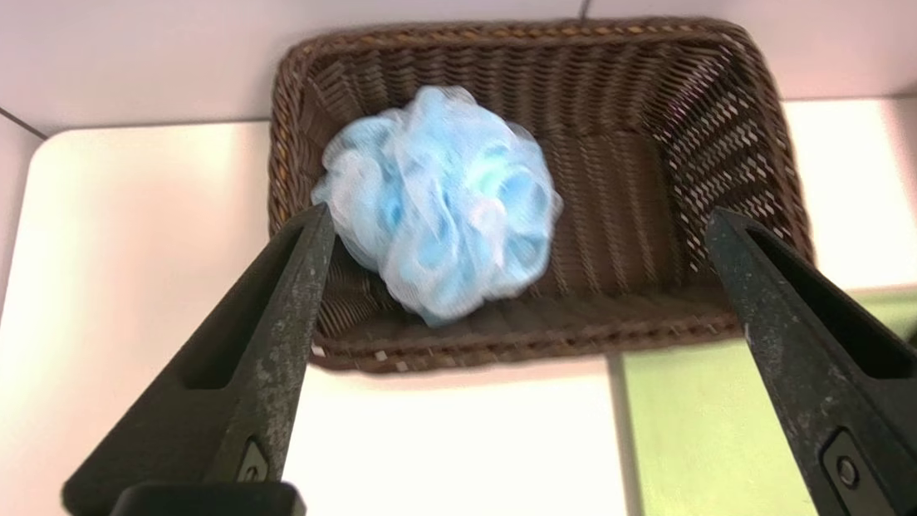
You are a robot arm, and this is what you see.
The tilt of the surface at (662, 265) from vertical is 84°.
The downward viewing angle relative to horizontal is 75°.
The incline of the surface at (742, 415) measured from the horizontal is 1°.
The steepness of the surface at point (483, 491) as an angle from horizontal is 0°.
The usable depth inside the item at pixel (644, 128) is 0.10m.
